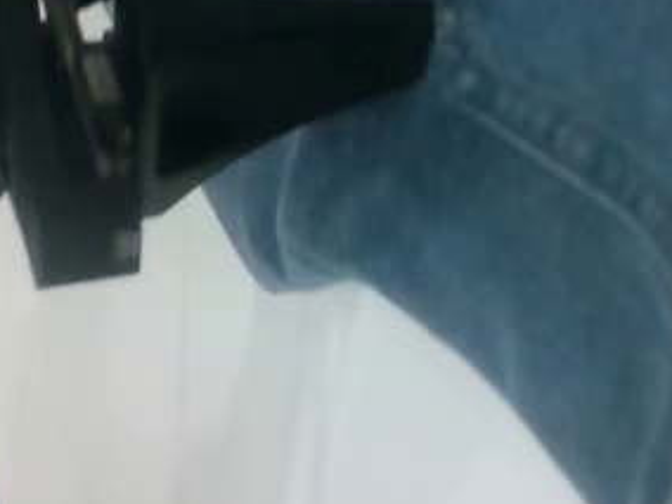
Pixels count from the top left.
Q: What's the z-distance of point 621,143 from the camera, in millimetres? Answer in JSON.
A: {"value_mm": 262}
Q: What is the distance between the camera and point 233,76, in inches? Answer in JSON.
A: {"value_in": 10.8}
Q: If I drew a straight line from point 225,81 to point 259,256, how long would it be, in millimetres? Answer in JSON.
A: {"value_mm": 132}
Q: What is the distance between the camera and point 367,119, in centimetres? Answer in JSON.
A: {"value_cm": 33.1}
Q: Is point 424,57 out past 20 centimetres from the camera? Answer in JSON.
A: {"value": true}
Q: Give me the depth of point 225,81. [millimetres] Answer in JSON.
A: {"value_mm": 274}
